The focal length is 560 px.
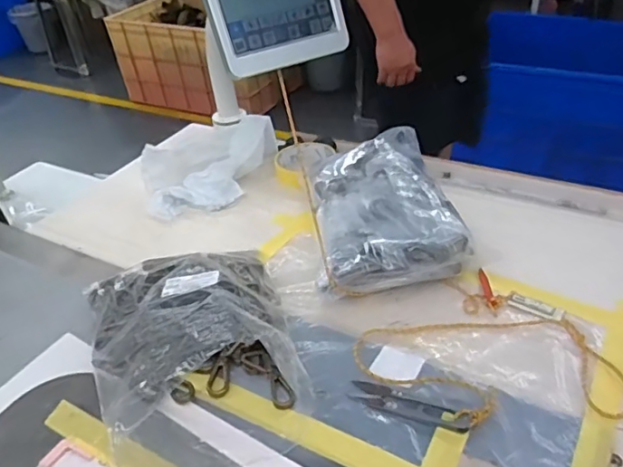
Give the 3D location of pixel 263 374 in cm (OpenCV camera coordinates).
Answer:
(-4.2, 12.5, 49.5)

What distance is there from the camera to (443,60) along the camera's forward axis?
5.326 feet

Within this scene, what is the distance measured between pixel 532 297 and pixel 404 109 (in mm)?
1372

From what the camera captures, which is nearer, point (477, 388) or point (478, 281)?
point (477, 388)

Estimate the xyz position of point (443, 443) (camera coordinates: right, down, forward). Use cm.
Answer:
(10.3, 16.4, 42.8)

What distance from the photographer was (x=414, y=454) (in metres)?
0.423

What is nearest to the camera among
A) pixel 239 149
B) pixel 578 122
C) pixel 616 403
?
pixel 616 403

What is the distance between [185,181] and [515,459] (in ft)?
1.775

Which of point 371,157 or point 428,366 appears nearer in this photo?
point 428,366

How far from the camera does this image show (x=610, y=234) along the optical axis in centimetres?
63.6

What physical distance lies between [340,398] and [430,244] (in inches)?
6.93

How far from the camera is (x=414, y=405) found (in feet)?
1.490

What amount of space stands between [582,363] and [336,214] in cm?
27.5

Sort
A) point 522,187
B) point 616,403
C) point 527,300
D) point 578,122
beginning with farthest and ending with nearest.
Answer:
point 578,122 > point 522,187 > point 527,300 > point 616,403

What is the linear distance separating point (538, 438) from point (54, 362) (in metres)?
0.432

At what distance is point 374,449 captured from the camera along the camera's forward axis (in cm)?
43.1

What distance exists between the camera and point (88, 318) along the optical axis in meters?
0.583

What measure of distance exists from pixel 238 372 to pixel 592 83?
1742mm

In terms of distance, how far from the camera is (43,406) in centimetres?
49.5

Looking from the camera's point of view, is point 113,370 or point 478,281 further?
point 478,281

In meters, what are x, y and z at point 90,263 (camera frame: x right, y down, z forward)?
(-0.259, 0.035, 0.665)

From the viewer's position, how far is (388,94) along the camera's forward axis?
1.878m

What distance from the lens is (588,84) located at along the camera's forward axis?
180.5 cm
